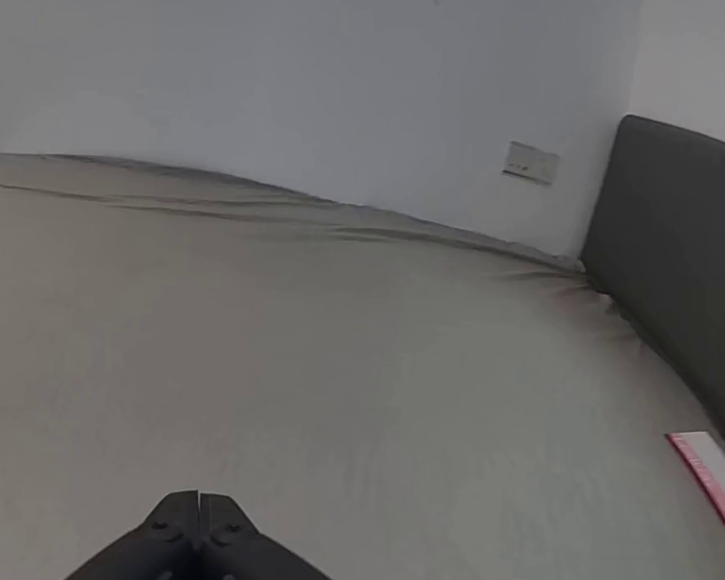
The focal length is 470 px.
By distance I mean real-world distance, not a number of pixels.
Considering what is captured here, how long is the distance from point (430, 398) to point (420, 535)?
0.23m

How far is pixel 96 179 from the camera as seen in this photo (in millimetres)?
1081

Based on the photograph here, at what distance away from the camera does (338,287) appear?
2.810 ft

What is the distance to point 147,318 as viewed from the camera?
0.61m

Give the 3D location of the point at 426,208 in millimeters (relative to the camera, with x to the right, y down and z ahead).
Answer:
(200, -241, 1427)

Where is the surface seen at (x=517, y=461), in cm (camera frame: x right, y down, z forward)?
(20.7, 20.7, 56.7)

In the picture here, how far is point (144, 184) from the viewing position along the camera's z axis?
3.683ft

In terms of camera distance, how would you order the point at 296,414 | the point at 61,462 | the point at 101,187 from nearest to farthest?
the point at 61,462, the point at 296,414, the point at 101,187

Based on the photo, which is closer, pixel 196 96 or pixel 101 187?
pixel 101 187

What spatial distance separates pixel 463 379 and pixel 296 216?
2.099ft

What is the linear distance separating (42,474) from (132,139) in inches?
46.18

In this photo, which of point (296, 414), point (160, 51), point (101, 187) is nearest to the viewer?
point (296, 414)

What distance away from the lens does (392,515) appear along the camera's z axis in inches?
17.32

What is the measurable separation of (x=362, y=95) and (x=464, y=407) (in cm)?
94.3

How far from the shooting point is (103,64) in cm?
112.8

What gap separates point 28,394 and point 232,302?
0.35 m

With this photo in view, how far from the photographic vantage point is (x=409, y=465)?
1.673ft

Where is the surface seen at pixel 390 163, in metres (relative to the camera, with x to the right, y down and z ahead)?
(0.092, -0.361, 1.359)

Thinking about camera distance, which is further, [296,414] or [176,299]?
[176,299]

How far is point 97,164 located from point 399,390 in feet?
3.67

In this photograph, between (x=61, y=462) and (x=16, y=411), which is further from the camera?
(x=16, y=411)

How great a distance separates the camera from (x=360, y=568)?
14.73 inches

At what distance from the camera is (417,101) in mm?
1288
